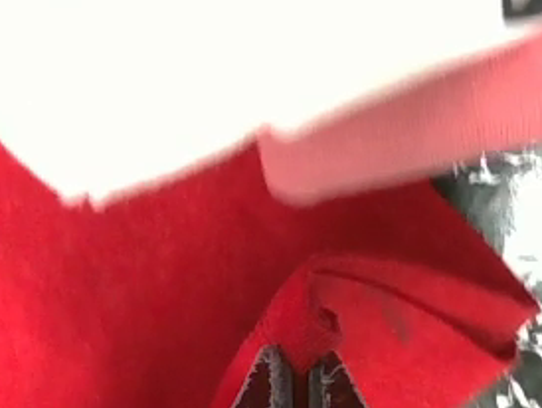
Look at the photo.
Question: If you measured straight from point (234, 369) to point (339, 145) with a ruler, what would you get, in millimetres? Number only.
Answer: 125

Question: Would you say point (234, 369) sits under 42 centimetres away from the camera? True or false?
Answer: True

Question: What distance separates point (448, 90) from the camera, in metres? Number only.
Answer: 0.105

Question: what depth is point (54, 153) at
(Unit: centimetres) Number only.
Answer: 11.4

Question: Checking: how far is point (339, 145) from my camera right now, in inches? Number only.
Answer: 4.4

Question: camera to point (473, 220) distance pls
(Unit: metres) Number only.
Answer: 0.210

